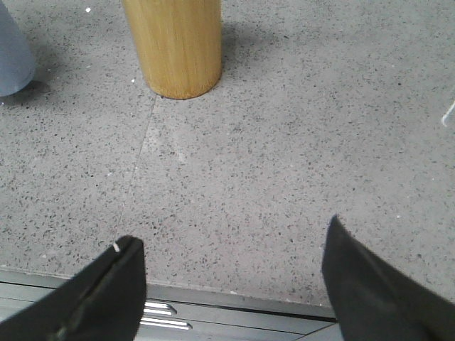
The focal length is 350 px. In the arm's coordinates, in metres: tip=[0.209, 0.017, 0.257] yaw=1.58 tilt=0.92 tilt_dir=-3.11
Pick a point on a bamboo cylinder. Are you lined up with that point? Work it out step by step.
Bamboo cylinder: at (175, 32)
Going straight down, the gripper lands at: (241, 323)
Gap right in the image: about -0.043 m
Gap up in the image: about 0.198 m
Image right, in the arm's axes = (cos(yaw), sin(yaw)) = (cos(1.58), sin(1.58)) = (-0.009, 1.000)
Image up, in the arm's axes = (-sin(yaw), cos(yaw)) = (-1.000, -0.009)
Move = gap right * image right + gap up * image up = -0.043 * (-0.009, 1.000) + 0.198 * (-1.000, -0.009) = (-0.198, -0.045) m
New position = tip + move = (0.209, 0.017) + (-0.198, -0.045) = (0.011, -0.028) m
Distance to move = sqrt((-0.198)^2 + (-0.045)^2) = 0.203 m
Lined up (within 0.02 m)? 0.203 >= 0.02, so no
